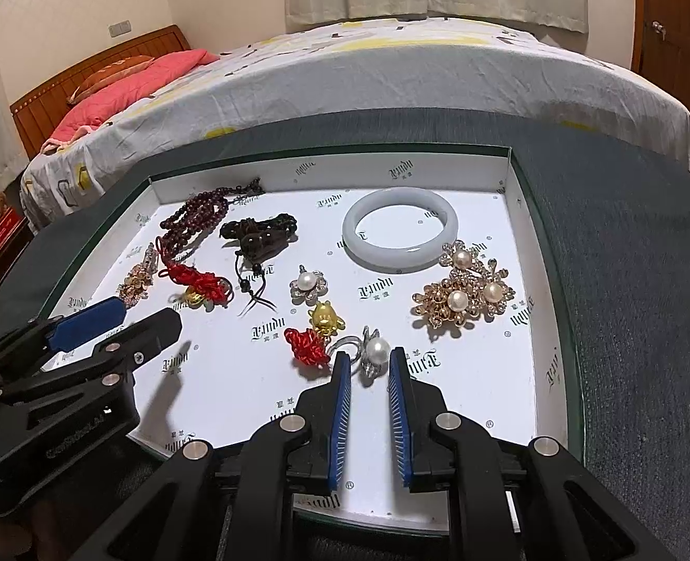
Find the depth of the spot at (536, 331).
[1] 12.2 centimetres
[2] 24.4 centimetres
[1] 12.2 centimetres
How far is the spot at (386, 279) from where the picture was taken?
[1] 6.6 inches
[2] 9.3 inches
[1] 6.6 inches
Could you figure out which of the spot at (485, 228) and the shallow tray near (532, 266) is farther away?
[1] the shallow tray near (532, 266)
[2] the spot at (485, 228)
[2] the spot at (485, 228)
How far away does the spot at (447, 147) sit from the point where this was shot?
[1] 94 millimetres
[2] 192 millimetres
[2] 192 millimetres
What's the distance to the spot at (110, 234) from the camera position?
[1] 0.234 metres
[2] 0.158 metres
[1] 0.234 metres
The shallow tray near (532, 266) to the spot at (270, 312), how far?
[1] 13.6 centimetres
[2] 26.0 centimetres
[1] 13.6 centimetres
